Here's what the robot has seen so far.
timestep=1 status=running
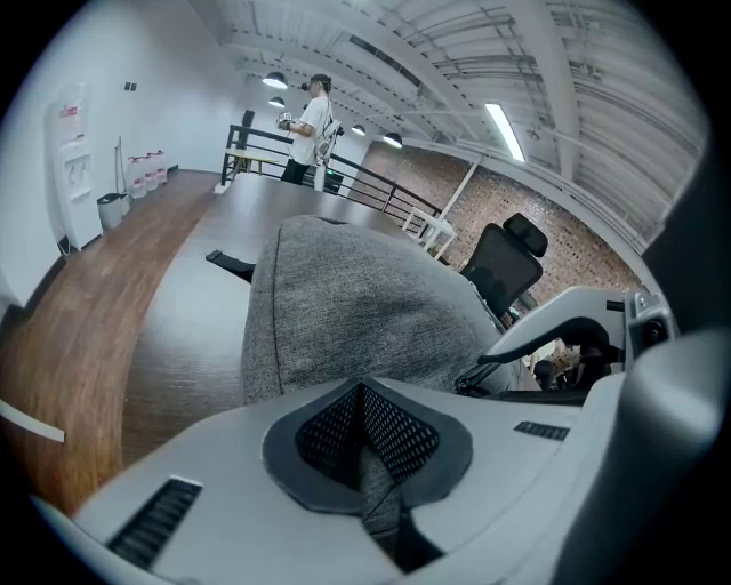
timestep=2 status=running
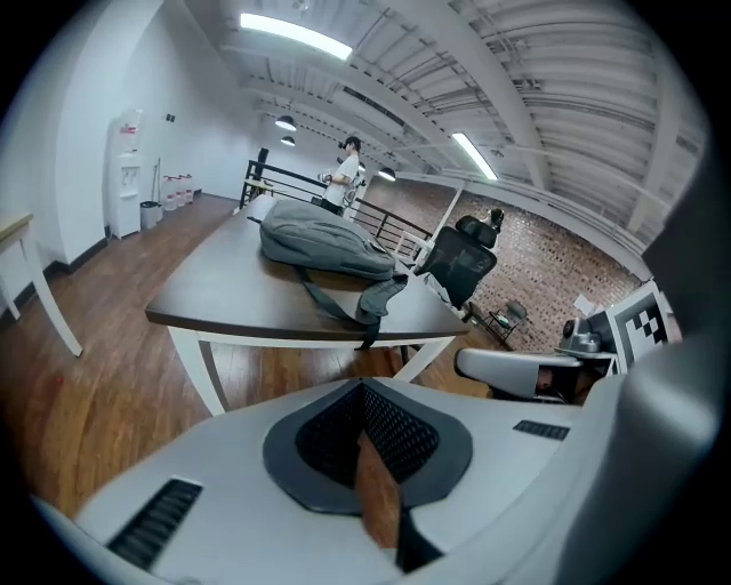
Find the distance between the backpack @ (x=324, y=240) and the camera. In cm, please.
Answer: 40.5
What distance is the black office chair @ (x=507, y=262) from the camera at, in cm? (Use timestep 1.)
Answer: 95.1
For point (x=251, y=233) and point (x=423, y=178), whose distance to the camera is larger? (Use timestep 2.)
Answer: point (x=423, y=178)
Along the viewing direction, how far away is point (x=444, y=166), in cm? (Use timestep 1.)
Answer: 344.3
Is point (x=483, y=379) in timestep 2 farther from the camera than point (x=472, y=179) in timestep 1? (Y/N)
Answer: N
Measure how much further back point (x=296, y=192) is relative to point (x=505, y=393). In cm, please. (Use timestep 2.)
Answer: 321.2
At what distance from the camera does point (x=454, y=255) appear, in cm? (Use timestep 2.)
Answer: 128.3
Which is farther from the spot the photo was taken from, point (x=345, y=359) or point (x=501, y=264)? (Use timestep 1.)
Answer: point (x=501, y=264)
